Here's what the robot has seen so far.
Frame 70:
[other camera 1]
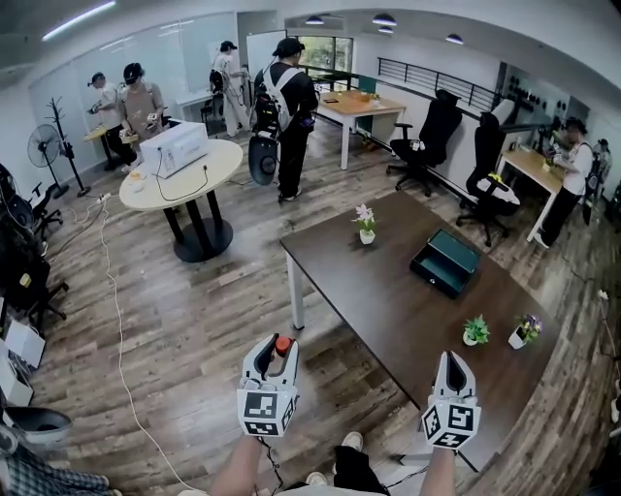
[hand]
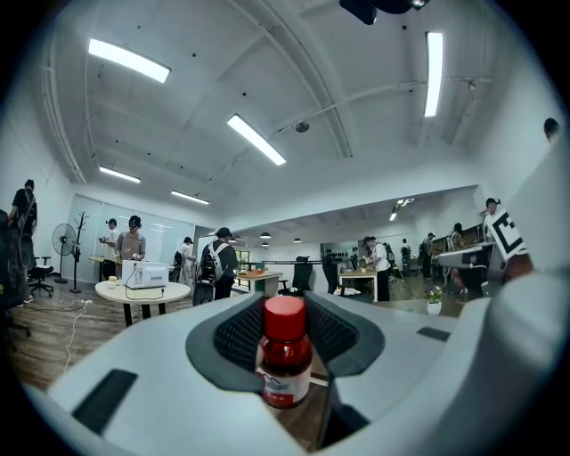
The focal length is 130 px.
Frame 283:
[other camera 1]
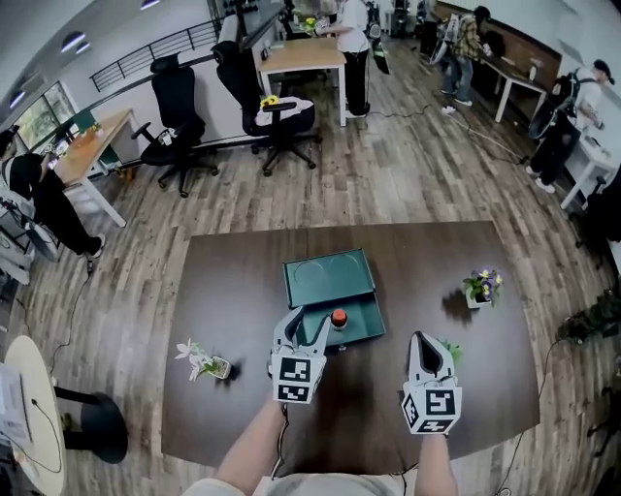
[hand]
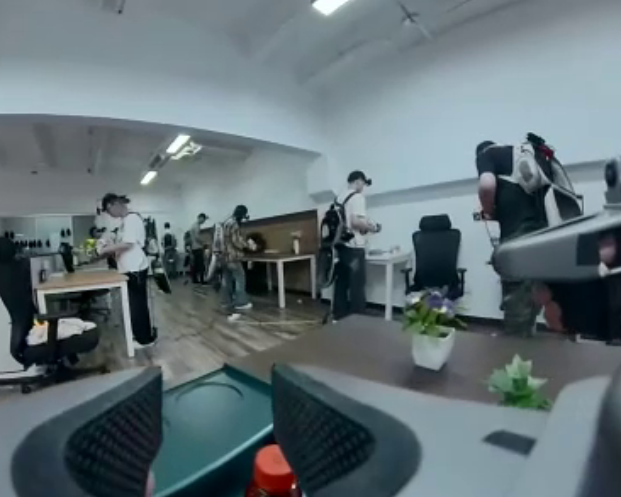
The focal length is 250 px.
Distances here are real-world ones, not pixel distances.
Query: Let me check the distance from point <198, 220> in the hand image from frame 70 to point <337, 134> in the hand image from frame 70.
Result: 5.30 m
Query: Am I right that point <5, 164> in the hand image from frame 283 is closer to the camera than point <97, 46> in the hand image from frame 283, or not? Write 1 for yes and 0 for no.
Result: 0
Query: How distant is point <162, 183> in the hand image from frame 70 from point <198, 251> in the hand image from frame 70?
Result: 2.85 m
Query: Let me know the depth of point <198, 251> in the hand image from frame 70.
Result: 3.77 m
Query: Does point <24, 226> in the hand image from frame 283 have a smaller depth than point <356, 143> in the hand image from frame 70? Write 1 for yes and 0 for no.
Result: 0
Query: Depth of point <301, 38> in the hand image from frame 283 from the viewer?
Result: 2.64 m
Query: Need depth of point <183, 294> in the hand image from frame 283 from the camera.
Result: 4.64 m
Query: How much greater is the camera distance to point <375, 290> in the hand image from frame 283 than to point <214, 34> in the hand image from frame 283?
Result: 1.35 m
